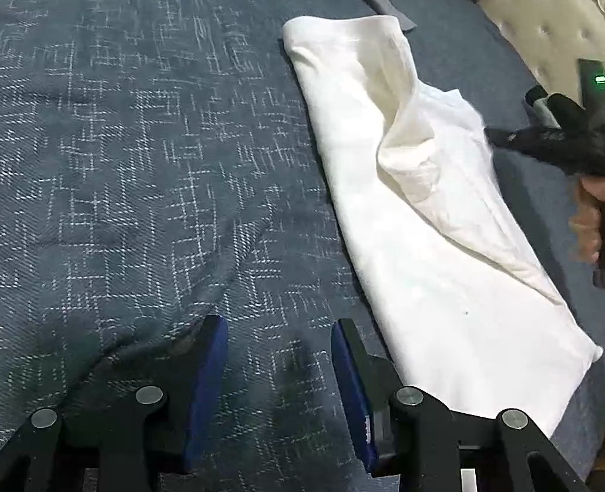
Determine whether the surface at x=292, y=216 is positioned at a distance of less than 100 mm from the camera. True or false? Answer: False.
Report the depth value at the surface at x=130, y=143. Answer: Looks like 141 mm.
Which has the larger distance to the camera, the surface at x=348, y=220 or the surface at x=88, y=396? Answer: It would be the surface at x=348, y=220.
